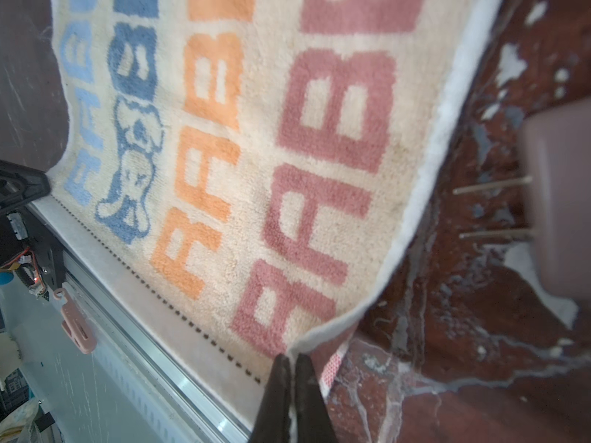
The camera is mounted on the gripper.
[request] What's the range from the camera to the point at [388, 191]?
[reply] approx. 91 millimetres
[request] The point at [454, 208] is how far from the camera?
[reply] approx. 87 millimetres
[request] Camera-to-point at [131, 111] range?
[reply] approx. 145 millimetres
